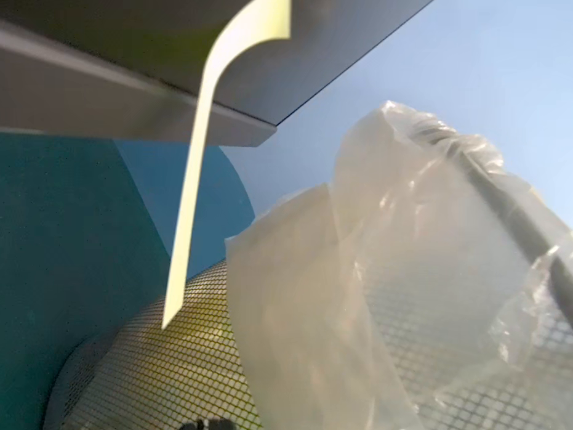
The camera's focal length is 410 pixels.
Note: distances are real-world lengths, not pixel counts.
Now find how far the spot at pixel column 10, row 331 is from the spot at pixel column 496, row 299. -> 254mm
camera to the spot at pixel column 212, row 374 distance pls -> 204mm
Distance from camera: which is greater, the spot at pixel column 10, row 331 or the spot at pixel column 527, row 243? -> the spot at pixel column 10, row 331
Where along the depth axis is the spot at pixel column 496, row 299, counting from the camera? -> 152mm
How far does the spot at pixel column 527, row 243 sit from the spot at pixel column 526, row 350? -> 32mm
